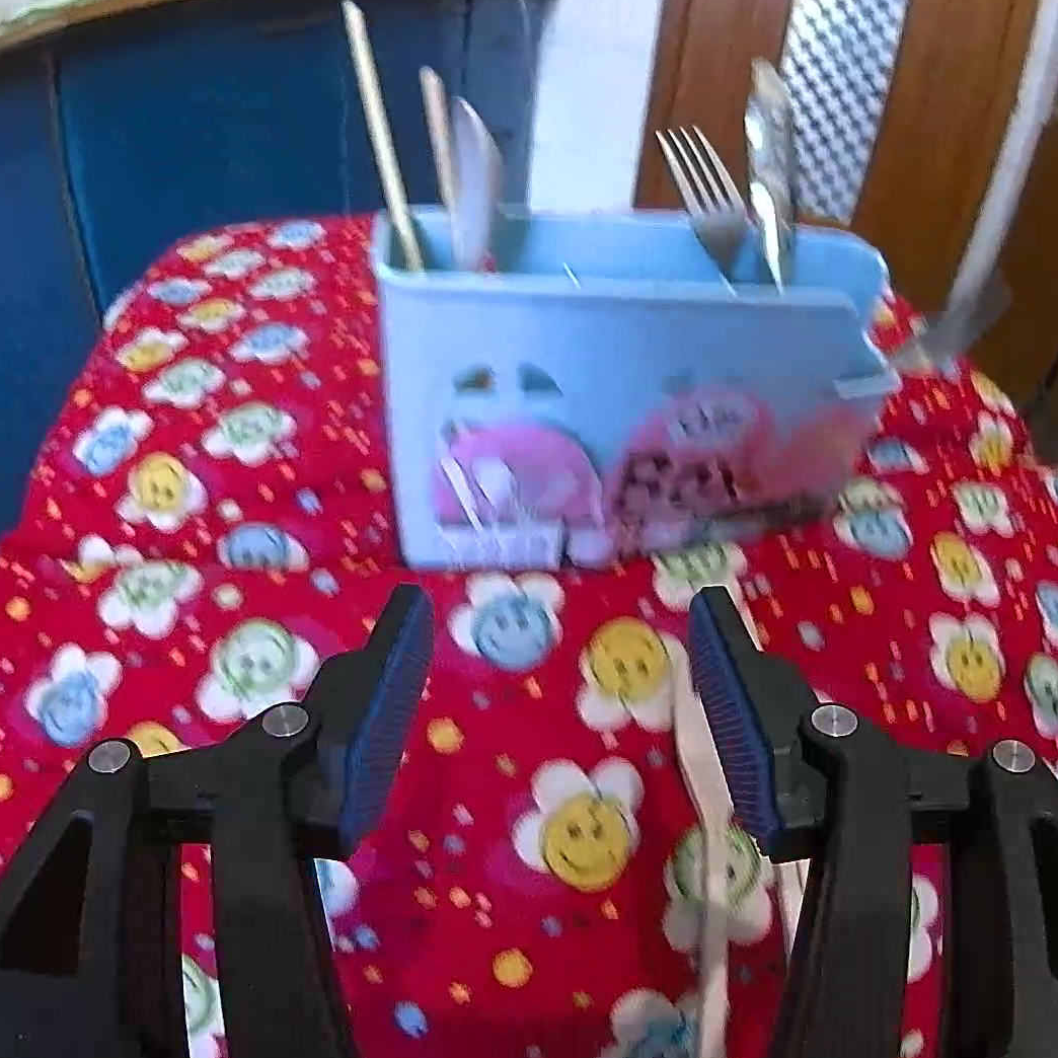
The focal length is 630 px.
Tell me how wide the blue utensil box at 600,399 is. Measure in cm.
Approx. 12.4 centimeters
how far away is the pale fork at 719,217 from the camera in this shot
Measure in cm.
Approx. 22.3 centimeters
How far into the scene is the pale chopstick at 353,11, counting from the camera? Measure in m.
Approx. 0.183 meters
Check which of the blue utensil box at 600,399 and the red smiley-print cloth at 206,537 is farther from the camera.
The red smiley-print cloth
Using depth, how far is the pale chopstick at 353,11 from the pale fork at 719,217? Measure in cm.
Approx. 16.1 centimeters
